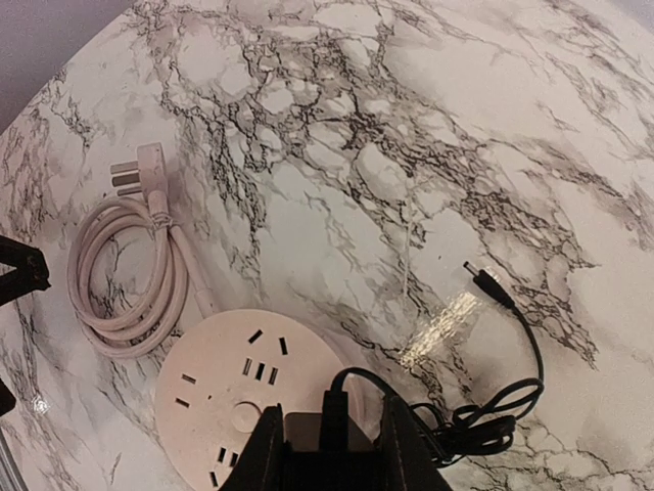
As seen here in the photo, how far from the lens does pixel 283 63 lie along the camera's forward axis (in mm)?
235

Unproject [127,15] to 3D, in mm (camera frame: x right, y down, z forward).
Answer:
(-226, -267, 314)

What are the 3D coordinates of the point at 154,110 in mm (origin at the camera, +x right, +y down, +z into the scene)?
(-130, -105, 246)

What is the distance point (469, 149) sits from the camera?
0.191 meters

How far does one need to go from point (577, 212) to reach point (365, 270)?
0.133 m

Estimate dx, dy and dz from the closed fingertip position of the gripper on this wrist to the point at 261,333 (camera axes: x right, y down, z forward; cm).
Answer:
(-2.7, -1.2, 5.9)

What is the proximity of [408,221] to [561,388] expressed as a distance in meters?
0.125

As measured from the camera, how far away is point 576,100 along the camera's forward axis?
0.618 ft

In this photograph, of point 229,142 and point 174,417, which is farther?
point 229,142

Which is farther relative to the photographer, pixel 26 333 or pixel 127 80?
pixel 127 80

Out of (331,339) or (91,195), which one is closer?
(331,339)

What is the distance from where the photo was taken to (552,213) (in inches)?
6.76

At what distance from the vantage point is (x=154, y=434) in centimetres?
17.4

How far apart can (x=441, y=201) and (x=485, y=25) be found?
164 mm

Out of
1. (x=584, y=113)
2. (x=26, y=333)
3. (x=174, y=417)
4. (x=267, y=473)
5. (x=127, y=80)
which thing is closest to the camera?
(x=267, y=473)

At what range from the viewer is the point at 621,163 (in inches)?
6.71

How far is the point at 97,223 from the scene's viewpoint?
214mm

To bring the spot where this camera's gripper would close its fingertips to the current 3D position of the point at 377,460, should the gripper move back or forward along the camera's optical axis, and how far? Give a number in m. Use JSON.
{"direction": "back", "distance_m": 0.017}

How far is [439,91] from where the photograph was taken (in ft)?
0.678

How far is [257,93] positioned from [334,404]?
0.688ft

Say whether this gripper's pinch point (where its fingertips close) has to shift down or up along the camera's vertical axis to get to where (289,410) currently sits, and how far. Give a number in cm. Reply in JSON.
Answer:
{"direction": "down", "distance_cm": 2.0}

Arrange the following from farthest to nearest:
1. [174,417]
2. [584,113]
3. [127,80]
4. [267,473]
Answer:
[127,80] → [584,113] → [174,417] → [267,473]

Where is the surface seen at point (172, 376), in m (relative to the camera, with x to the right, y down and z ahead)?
(-0.071, 0.065, 0.153)

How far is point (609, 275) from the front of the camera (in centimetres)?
15.5

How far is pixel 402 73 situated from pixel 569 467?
263 mm

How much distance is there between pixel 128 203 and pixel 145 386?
0.380 feet

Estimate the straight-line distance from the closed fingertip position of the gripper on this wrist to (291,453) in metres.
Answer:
0.018
